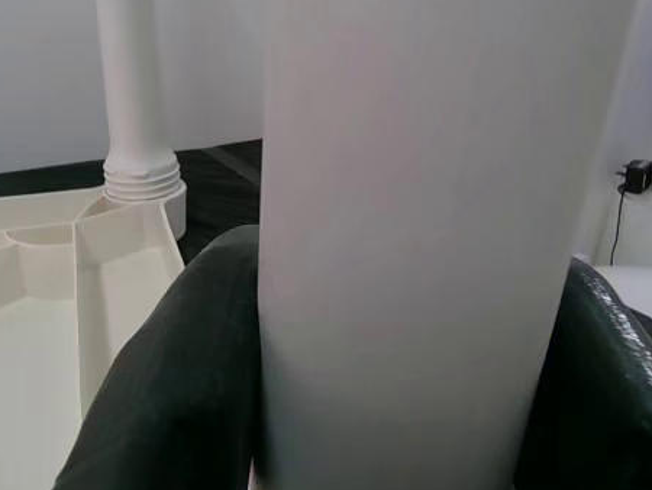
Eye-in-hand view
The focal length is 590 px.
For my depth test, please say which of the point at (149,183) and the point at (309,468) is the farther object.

the point at (149,183)

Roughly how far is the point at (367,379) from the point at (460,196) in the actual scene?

2.1 cm

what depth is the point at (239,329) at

6.4 cm

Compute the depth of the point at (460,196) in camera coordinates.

5.5 cm

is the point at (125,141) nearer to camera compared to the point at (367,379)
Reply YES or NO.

NO

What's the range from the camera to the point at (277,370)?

6.6 cm

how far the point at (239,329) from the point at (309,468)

1.8 cm

